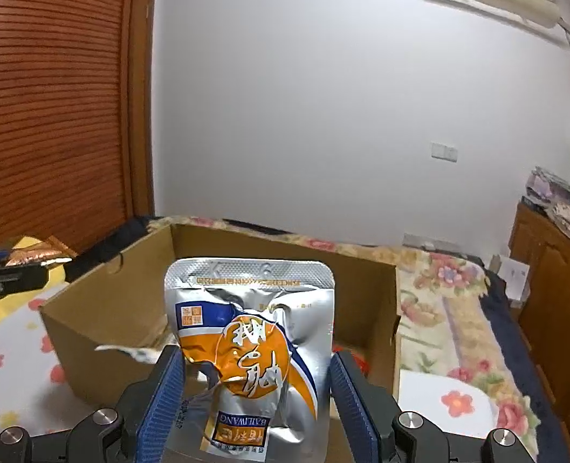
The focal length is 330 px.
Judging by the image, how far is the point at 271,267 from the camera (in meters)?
0.13

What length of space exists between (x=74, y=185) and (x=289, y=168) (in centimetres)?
137.8

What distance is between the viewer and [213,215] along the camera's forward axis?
2.32 m

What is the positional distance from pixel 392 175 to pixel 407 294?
107.8 centimetres

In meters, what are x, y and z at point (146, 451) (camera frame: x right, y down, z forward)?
(-0.033, 0.053, 0.062)

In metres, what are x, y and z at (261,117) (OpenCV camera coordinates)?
(-0.136, -0.720, 2.006)

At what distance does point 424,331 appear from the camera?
881 mm

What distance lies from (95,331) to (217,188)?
6.570ft

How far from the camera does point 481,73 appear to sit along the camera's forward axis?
1589 mm

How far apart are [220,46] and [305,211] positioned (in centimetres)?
122.4

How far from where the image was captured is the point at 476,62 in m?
1.57

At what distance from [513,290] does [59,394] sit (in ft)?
6.81

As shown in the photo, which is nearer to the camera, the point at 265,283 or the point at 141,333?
the point at 265,283

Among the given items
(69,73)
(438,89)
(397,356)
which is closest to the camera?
(397,356)

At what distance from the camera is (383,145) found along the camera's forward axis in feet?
6.25

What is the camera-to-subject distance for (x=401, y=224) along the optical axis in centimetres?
204.6

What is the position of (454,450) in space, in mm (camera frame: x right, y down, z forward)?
(44, 52, 61)

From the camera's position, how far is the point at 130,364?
0.20 m

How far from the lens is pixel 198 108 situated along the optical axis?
6.767 ft

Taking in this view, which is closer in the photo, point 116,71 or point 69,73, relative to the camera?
point 69,73

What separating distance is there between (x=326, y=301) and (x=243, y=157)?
208.2 cm

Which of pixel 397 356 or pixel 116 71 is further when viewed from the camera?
pixel 116 71

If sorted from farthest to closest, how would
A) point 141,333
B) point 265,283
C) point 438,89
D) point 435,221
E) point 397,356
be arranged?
point 435,221, point 438,89, point 141,333, point 397,356, point 265,283
